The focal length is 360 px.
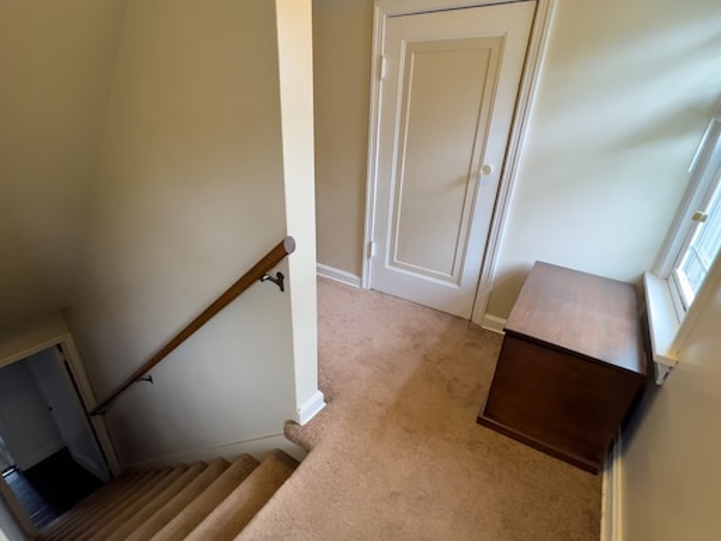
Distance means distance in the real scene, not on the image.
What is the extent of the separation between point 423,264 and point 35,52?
7.15 feet

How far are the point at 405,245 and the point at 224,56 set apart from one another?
1698mm

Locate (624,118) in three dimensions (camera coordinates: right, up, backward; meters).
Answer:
(1.20, 0.69, -1.76)

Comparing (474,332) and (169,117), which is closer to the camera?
(169,117)

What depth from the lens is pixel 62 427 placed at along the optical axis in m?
3.79

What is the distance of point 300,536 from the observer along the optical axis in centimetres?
124

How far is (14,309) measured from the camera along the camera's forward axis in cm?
235

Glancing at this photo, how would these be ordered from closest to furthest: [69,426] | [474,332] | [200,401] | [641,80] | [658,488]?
[658,488] < [641,80] < [200,401] < [474,332] < [69,426]

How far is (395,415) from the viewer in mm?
1767

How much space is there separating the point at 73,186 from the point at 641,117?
273 cm

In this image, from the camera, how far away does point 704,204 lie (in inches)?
65.4

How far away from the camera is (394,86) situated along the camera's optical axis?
7.41ft

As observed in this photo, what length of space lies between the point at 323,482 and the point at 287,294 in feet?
2.54

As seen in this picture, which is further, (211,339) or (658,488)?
(211,339)

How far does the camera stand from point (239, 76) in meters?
1.14

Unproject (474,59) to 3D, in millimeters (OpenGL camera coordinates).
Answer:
(591, 1103, -2006)

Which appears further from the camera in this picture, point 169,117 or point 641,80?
point 641,80

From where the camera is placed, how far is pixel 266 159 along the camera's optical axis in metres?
1.19

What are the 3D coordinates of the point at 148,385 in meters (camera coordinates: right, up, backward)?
(-1.47, -0.80, -2.41)

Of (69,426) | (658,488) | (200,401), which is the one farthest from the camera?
(69,426)

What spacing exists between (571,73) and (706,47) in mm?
459

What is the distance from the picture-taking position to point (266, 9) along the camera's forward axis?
1.02m

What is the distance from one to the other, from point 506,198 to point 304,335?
1396mm
